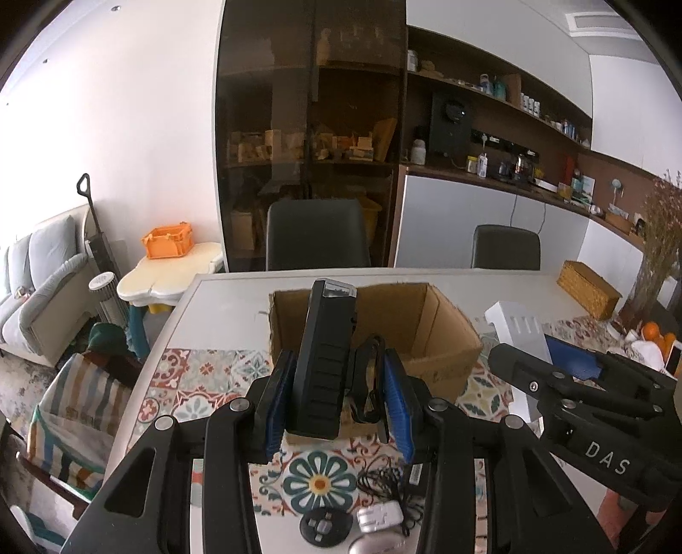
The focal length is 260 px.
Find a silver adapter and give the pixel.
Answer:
[380,516]

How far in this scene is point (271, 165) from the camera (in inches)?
43.99

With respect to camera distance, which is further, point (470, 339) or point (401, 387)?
point (470, 339)

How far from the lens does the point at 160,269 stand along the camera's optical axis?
1.194 metres

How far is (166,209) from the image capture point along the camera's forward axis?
1.362 meters

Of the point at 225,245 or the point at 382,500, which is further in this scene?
the point at 225,245

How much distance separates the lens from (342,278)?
0.682m

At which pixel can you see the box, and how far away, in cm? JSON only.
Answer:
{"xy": [426, 337], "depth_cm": 38.0}

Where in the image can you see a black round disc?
(324, 526)

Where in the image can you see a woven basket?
(590,290)

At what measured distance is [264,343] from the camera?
0.468 metres

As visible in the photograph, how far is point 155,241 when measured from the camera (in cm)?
124.2

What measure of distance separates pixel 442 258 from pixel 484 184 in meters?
0.447

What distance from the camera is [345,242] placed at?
0.991 meters

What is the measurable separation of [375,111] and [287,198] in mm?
615

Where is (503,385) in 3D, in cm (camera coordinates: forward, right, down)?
(38.5, 30.1, 17.3)

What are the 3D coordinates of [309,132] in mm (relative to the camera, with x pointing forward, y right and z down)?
(1019, -130, -705)

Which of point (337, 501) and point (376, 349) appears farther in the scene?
point (337, 501)

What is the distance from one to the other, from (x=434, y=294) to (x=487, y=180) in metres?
1.172

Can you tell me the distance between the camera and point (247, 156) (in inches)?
41.77

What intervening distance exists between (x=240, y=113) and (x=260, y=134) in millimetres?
143

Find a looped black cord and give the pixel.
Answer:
(383, 483)
